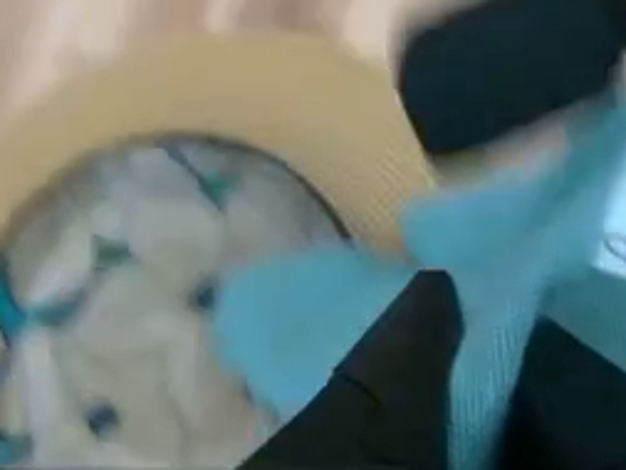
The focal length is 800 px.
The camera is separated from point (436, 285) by 100 mm.
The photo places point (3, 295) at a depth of 444 mm.
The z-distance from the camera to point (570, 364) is 76 mm.
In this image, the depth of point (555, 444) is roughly 64 mm.
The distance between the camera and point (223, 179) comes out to 440 mm.
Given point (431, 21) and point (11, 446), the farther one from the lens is point (11, 446).
